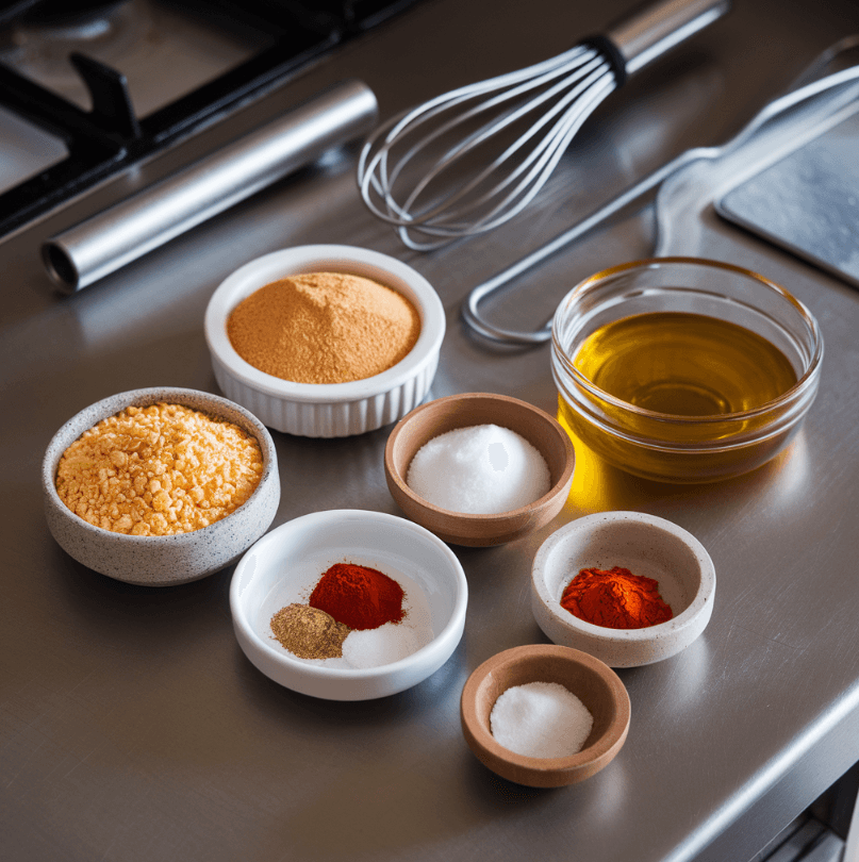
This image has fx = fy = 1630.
Q1. check: width of the glass bowl at <692, 370> < 260 mm? Write 1 for yes and 0 for no.
A1. 1

Q2. I'd like to know the width of the stone bowl at <167, 547>. In mm, please. Number only.
A2. 87

Q3. Of the whisk wire loop at <501, 168> and the white ceramic bowl at <326, 397>, which has the smaller depth?
A3. white ceramic bowl

